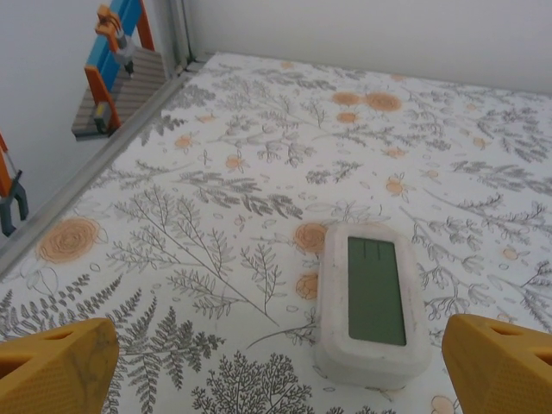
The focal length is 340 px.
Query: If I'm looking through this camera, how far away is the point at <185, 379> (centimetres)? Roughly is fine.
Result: 18 centimetres
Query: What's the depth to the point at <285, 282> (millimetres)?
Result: 221 millimetres
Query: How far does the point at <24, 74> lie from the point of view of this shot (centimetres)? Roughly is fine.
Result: 29 centimetres
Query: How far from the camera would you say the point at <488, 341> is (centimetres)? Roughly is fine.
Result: 7 centimetres
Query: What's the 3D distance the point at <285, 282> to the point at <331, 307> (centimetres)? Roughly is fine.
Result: 5 centimetres
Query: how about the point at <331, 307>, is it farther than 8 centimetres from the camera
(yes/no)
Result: yes
